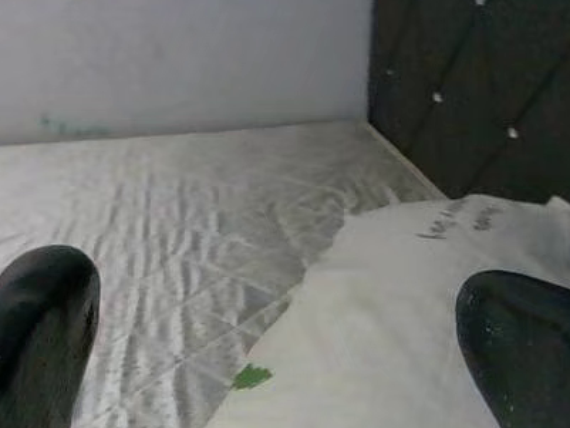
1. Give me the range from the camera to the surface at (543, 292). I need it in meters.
The depth is 0.090 meters.
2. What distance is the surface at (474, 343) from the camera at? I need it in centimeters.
I'd say 10.2 centimeters.
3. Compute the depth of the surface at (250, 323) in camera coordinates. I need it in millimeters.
Looks like 788 millimeters.
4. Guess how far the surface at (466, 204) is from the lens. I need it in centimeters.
74.6 centimeters from the camera.
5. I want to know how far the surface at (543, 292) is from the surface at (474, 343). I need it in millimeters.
They're about 18 millimeters apart.
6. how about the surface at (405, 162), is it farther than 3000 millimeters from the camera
no
